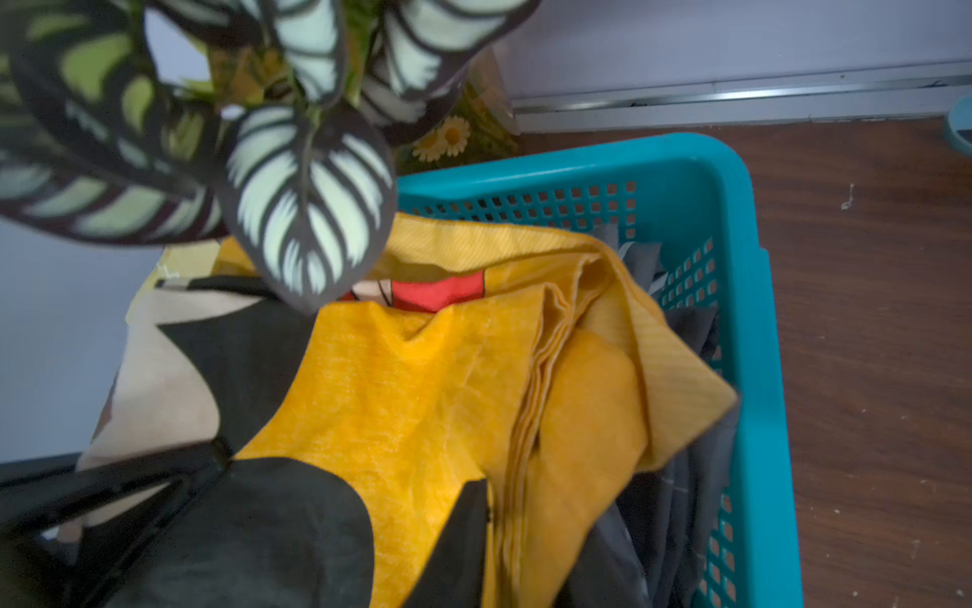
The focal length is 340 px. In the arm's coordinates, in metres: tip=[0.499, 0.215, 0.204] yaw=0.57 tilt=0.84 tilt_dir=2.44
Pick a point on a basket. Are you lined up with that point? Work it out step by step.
Basket: pixel (670, 188)
Where the gripper would land if lowered straight down: (570, 456)
Error right in the image ≈ 0.076 m
Error up in the image ≈ 0.137 m
Image right, in the arm's axes = (cos(yaw), sin(yaw)) = (cos(0.57), sin(0.57)) = (0.842, 0.540)
Image up, in the arm's axes = (-sin(yaw), cos(yaw)) = (-0.540, 0.842)
Move = error right × image right + error up × image up = 0.076 × (0.842, 0.540) + 0.137 × (-0.540, 0.842) = (-0.010, 0.156) m
New position = tip + move = (0.499, 0.215) + (-0.010, 0.156) = (0.489, 0.371) m
Distance to move = √((-0.010)² + 0.156²) = 0.156 m
Lined up (within 0.02 m)? 0.156 ≥ 0.02, so no
